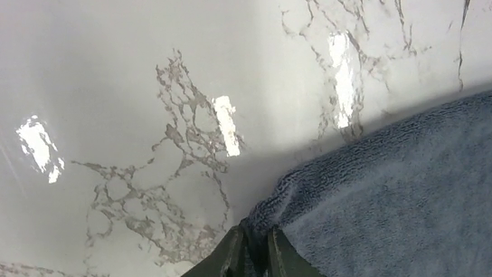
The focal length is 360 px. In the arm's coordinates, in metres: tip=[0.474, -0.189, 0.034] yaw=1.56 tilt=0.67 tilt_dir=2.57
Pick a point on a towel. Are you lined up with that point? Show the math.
Towel: pixel (425, 209)
Going straight down, the gripper lands at: (244, 221)
Error right in the picture ≈ 0.120 m
Error up in the picture ≈ -0.017 m, ignoring height (the point only appears above the landing spot because of the viewpoint)
Picture right, in the arm's axes = (cos(yaw), sin(yaw)) = (cos(1.56), sin(1.56)) = (0.011, 1.000)
Picture up, in the arm's axes = (-sin(yaw), cos(yaw)) = (-1.000, 0.011)
Move = error right · picture right + error up · picture up = 0.120 · (0.011, 1.000) + (-0.017) · (-1.000, 0.011) = (0.018, 0.120) m
Target = tip + move = (0.474, -0.189) + (0.018, 0.120) = (0.492, -0.069) m
Length of the move = √(0.018² + 0.120²) = 0.121 m
Lined up (within 0.02 m)? 0.121 ≥ 0.02, so no
